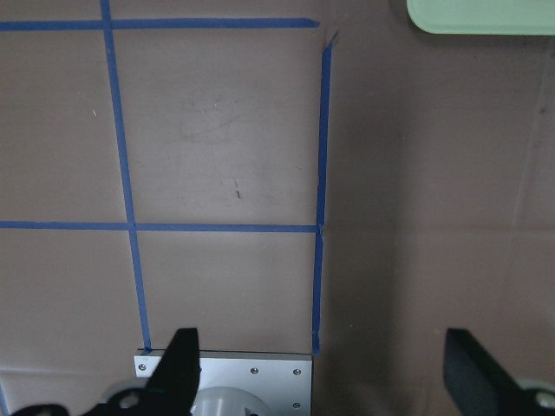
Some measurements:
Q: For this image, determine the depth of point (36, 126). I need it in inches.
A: About 18.9in.
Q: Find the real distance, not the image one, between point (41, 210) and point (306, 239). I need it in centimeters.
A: About 34.1cm.
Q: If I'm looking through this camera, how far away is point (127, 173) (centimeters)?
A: About 49.4cm.
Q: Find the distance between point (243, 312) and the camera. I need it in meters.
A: About 0.548m.
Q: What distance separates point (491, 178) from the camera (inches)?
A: About 19.0in.
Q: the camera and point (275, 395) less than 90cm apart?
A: Yes.
